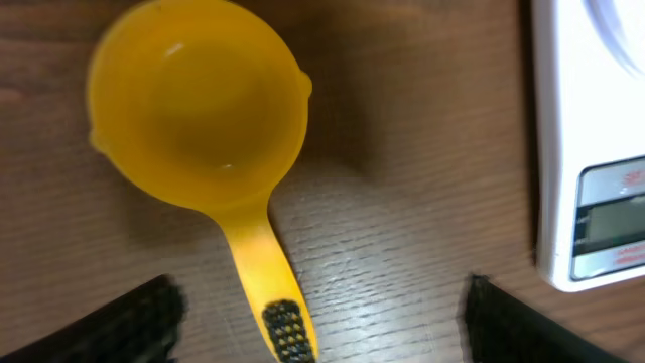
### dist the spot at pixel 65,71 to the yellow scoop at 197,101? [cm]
About 5.3 centimetres.

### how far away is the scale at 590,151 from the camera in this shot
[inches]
About 5.2 inches.

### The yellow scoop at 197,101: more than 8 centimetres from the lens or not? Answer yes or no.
Yes.

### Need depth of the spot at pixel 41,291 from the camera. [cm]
About 13.5 centimetres.

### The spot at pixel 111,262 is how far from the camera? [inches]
About 5.4 inches.

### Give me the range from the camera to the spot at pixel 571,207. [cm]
About 13.8 centimetres.

